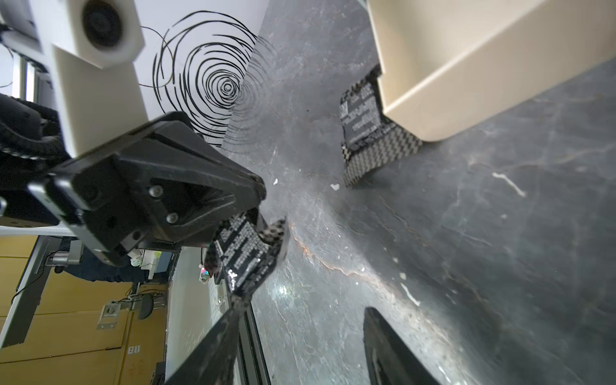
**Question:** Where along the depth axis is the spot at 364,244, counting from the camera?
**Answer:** 159 mm

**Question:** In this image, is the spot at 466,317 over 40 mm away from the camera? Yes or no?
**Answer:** yes

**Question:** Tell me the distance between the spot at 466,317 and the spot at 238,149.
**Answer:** 442 mm

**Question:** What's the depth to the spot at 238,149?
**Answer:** 464 mm

